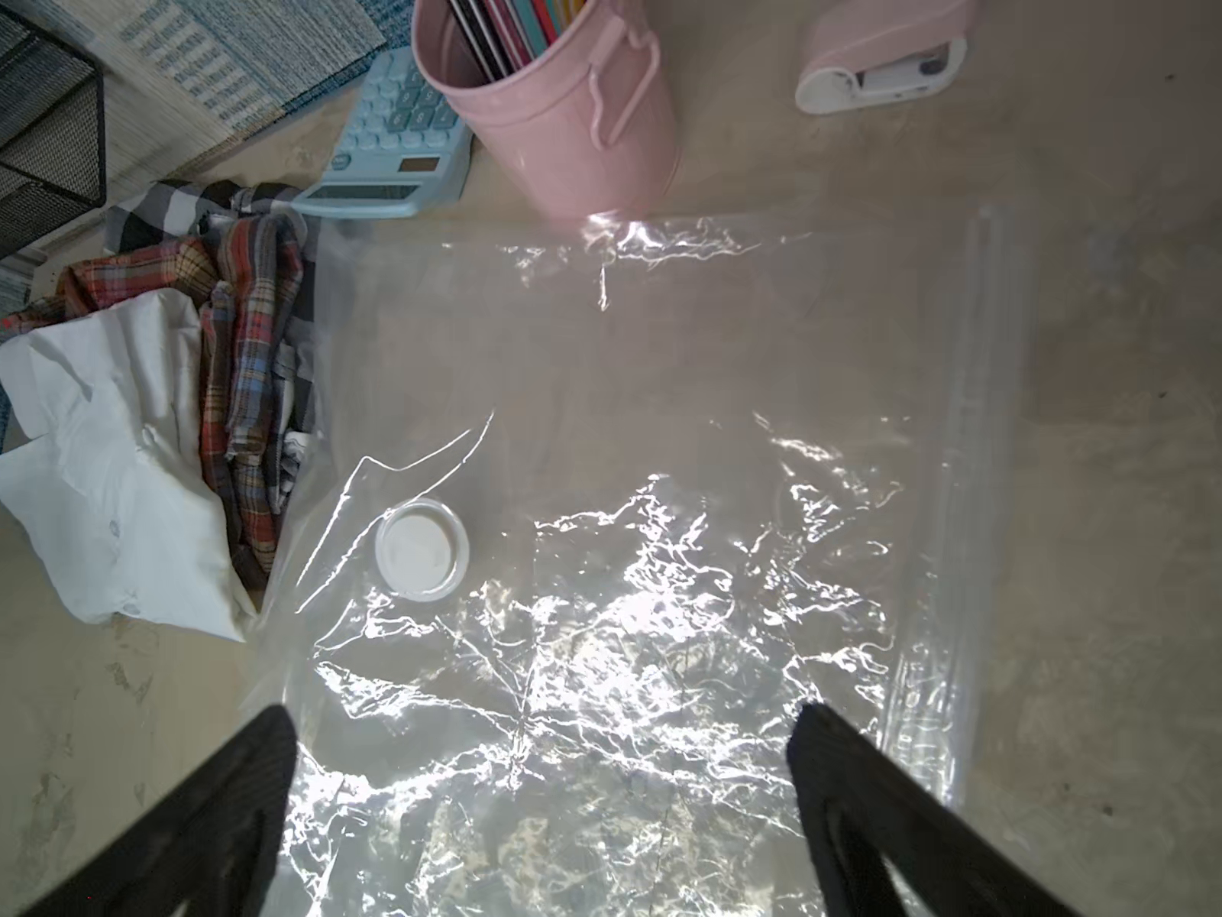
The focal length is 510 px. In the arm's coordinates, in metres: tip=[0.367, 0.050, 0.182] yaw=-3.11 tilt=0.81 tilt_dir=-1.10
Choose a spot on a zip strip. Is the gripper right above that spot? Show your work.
Zip strip: pixel (961, 475)
Where the gripper would land: (690, 655)
Gap right in the image ~ 0.114 m
Gap up in the image ~ 0.070 m
Image right, in the arm's axes = (cos(yaw), sin(yaw)) = (cos(-3.11), sin(-3.11)) = (-1.000, -0.032)
Image up, in the arm's axes = (-sin(yaw), cos(yaw)) = (0.032, -1.000)
Move = gap right * image right + gap up * image up = 0.114 * (-1.000, -0.032) + 0.070 * (0.032, -1.000) = (-0.112, -0.074) m
Goal = tip + move = (0.367, 0.050) + (-0.112, -0.074) = (0.255, -0.024) m
Length of the move = sqrt((-0.112)**2 + (-0.074)**2) = 0.134 m
Lined up (within 0.02 m)? 0.134 >= 0.02, so no
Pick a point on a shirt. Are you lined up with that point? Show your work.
Shirt: pixel (121, 490)
Where the gripper would land: (690, 655)
Gap right in the image ~ -0.358 m
Gap up in the image ~ 0.087 m
Image right, in the arm's axes = (cos(yaw), sin(yaw)) = (cos(-3.11), sin(-3.11)) = (-1.000, -0.032)
Image up, in the arm's axes = (-sin(yaw), cos(yaw)) = (0.032, -1.000)
Move = gap right * image right + gap up * image up = -0.358 * (-1.000, -0.032) + 0.087 * (0.032, -1.000) = (0.361, -0.076) m
Goal = tip + move = (0.367, 0.050) + (0.361, -0.076) = (0.728, -0.026) m
Length of the move = sqrt(0.361**2 + (-0.076)**2) = 0.369 m
Lined up (within 0.02 m)? 0.369 >= 0.02, so no
